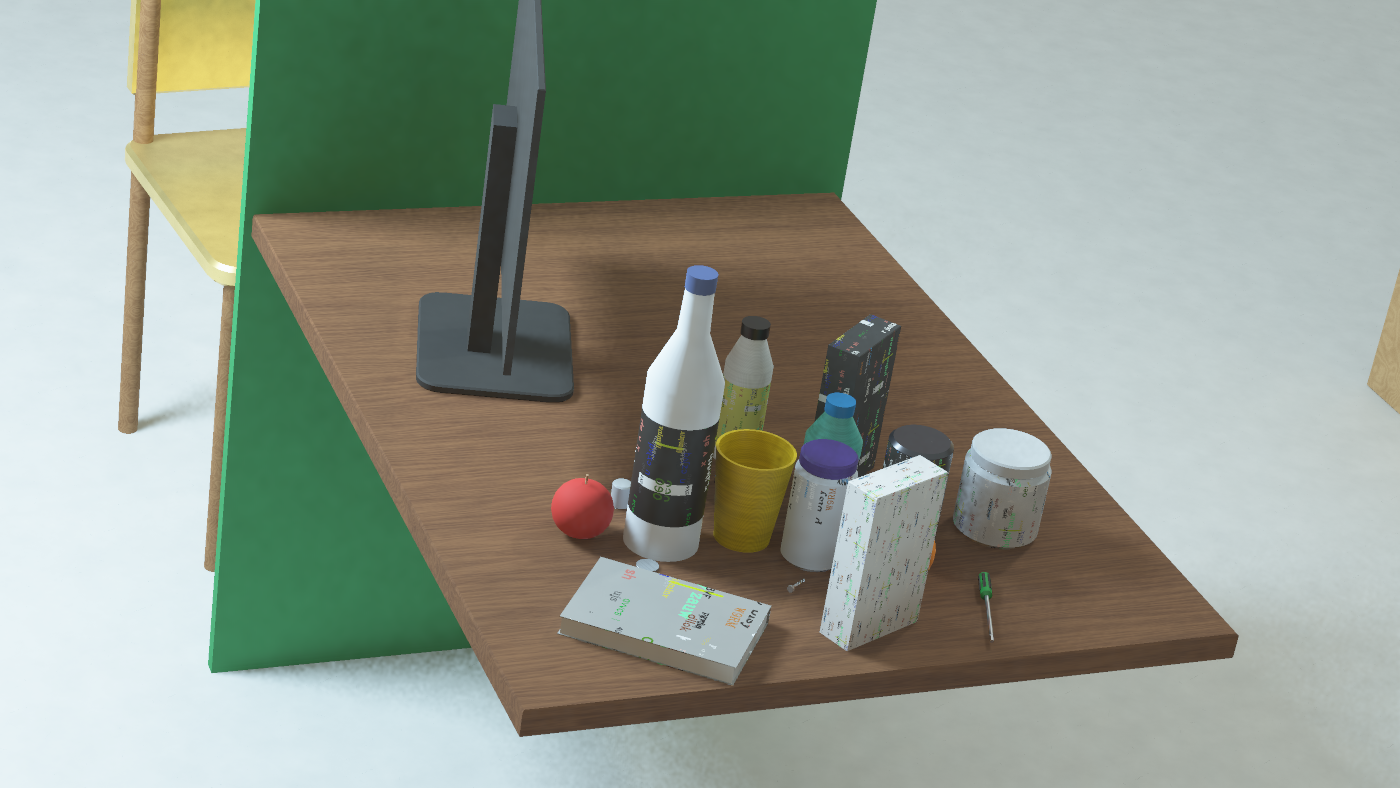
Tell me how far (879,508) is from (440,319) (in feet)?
2.37

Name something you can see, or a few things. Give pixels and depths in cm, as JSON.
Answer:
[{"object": "book", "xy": [665, 620], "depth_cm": 275.2}, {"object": "jar", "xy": [1003, 489], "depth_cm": 295.5}]

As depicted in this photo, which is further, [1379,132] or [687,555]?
[1379,132]

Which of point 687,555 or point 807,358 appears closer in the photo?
point 687,555

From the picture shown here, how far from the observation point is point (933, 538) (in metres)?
2.80

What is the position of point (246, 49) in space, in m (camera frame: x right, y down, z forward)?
(-0.624, -0.474, 4.024)

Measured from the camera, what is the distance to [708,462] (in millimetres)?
2850

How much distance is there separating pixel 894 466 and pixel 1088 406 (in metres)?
2.01

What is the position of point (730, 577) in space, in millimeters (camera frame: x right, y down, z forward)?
(30, 180, 2874)

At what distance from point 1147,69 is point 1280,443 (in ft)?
5.19

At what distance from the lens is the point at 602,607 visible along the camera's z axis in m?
2.76

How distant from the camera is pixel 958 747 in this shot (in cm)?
382.3

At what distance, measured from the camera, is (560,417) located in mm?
3108

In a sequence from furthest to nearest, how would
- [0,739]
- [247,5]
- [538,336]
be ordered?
[247,5] > [0,739] > [538,336]

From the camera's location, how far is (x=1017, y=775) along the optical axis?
3786mm

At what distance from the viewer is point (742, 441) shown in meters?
2.93

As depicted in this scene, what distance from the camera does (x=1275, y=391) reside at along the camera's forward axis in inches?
191.42

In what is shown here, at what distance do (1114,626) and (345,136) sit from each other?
1.12m
